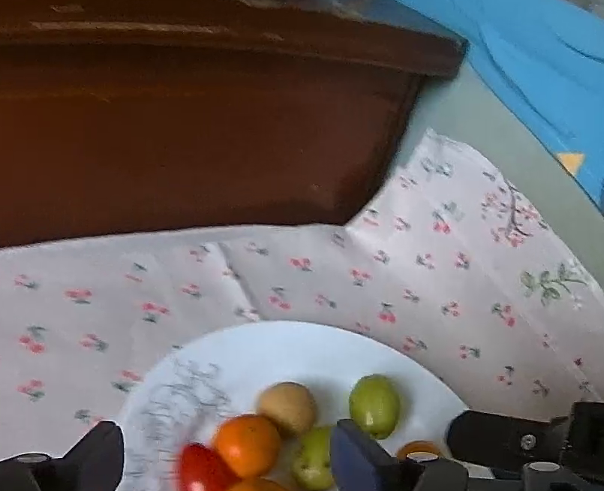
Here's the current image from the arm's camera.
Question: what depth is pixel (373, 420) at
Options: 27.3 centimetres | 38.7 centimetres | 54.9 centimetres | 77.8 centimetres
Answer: 27.3 centimetres

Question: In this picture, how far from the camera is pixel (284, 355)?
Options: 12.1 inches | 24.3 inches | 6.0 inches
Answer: 12.1 inches

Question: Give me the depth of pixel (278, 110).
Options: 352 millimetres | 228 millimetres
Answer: 352 millimetres

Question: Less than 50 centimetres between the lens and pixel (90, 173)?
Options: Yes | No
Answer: Yes

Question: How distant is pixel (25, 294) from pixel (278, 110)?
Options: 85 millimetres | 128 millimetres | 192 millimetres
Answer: 192 millimetres

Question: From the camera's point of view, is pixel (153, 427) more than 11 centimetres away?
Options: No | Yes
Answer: Yes

